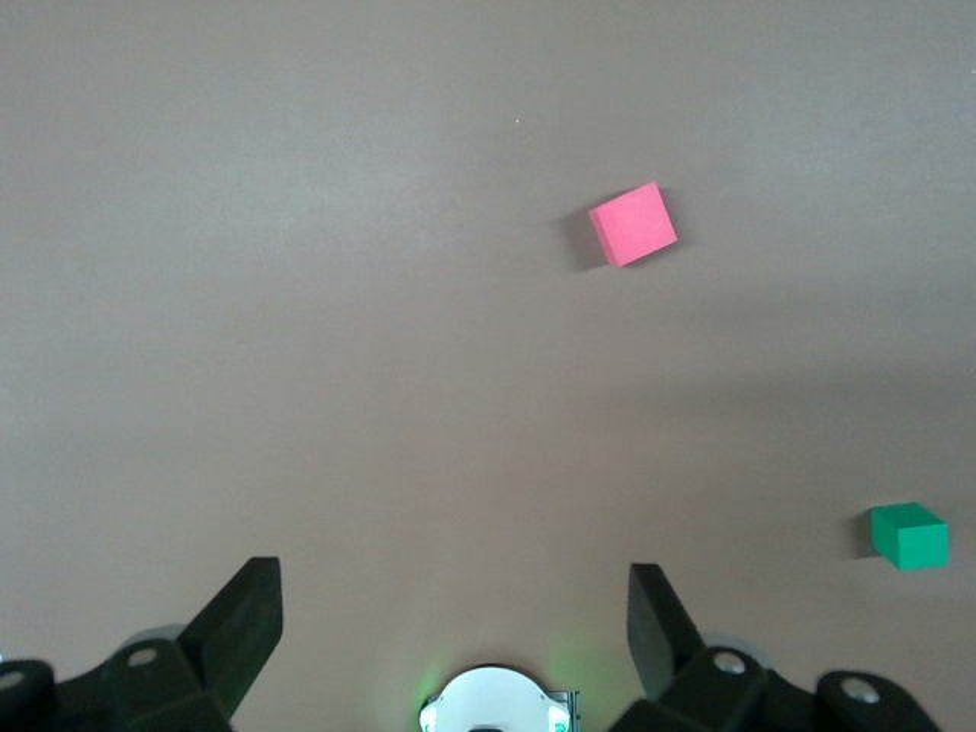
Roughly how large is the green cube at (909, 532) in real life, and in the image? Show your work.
Real size ≈ 6.8 cm
Edge pixels: (907, 503), (913, 567)
Apparent size = √((913 − 907)² + (567 − 503)²) = 64 px
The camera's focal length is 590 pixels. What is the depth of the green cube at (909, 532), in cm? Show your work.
Depth = focal length × real size ÷ apparent size = 590 × 6.8 ÷ 64 = 62.7 cm
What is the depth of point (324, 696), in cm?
76.2
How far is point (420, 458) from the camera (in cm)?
67.9
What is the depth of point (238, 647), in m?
0.13
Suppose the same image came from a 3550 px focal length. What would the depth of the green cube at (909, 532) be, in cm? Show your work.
Depth = focal length × real size ÷ apparent size = 3550 × 6.8 ÷ 64 = 377.2 cm
